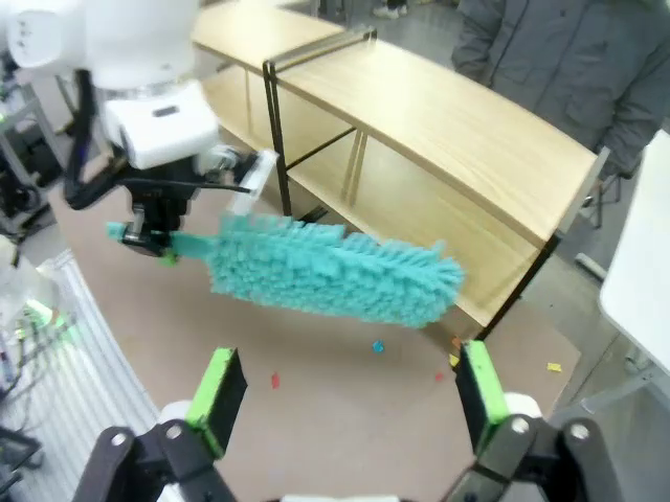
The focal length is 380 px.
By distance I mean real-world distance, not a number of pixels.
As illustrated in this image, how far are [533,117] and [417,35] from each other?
339.9 centimetres

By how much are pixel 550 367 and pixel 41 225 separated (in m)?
2.638

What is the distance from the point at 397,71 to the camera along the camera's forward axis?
18.48 inches

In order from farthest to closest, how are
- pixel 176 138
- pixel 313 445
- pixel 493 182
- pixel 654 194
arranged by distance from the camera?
pixel 654 194 > pixel 313 445 > pixel 493 182 > pixel 176 138

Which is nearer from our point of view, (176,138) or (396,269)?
(176,138)

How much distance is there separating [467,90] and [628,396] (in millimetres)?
1655

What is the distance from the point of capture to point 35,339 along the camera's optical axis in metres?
0.700

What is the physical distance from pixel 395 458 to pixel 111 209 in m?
0.798

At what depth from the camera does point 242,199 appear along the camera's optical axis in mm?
318

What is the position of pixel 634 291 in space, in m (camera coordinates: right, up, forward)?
(0.688, -0.076, 0.674)

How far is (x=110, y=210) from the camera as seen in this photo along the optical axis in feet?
2.566

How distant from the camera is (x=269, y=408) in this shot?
550mm

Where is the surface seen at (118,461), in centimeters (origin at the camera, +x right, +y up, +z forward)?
(-5.6, -5.2, 7.5)

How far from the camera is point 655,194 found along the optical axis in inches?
34.27

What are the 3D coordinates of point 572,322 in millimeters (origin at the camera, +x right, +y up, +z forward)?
(1139, -310, 1558)

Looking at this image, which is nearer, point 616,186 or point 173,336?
point 173,336

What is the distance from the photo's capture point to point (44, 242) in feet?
5.926

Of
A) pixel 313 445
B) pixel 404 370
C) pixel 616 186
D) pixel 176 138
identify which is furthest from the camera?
pixel 616 186

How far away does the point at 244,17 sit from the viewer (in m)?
0.618

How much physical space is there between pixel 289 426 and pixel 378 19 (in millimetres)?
4001

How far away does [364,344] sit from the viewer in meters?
0.613

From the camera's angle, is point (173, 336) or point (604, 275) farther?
point (604, 275)

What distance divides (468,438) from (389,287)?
1.025 feet
